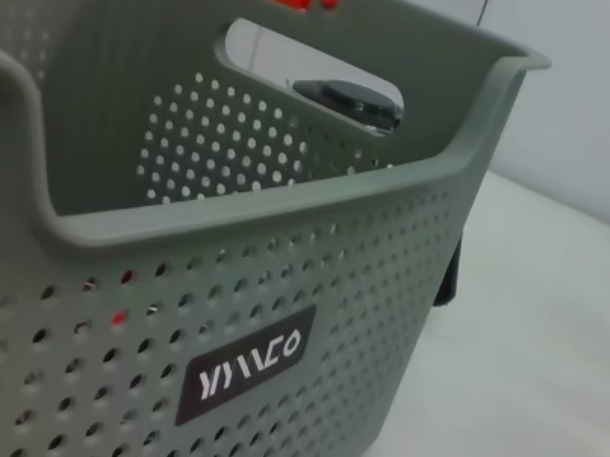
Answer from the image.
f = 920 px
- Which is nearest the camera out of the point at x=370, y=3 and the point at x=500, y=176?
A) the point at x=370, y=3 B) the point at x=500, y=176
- A)
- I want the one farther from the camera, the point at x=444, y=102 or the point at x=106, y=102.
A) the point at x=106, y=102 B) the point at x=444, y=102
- A)
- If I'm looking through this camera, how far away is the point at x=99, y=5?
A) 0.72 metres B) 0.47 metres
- B)
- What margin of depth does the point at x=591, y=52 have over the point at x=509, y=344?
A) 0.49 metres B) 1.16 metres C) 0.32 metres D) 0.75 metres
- C)
